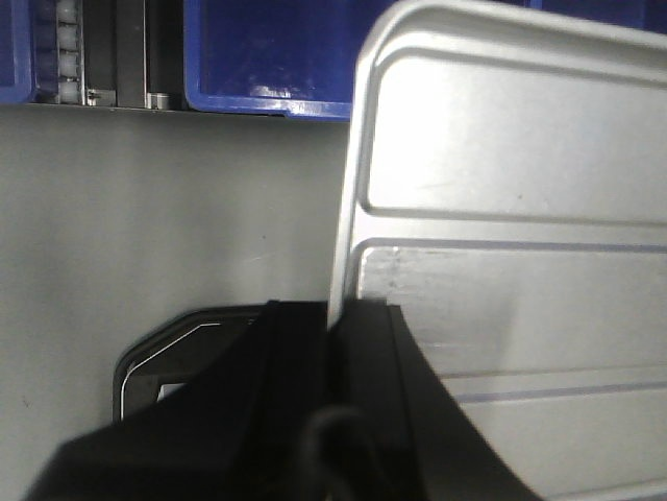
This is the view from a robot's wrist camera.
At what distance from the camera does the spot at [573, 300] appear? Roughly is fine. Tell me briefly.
Estimated at 16 centimetres.
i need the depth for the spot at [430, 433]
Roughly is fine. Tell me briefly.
8 centimetres from the camera.
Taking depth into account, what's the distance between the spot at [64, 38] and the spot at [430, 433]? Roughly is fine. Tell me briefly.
Just about 76 centimetres.
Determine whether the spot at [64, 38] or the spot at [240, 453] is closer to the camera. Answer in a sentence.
Pretty sure it's the spot at [240, 453].
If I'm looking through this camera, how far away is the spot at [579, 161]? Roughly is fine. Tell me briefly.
Maybe 15 centimetres.
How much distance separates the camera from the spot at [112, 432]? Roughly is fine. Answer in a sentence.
Its depth is about 7 centimetres.
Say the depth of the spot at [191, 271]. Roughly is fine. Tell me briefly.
97 centimetres or so.
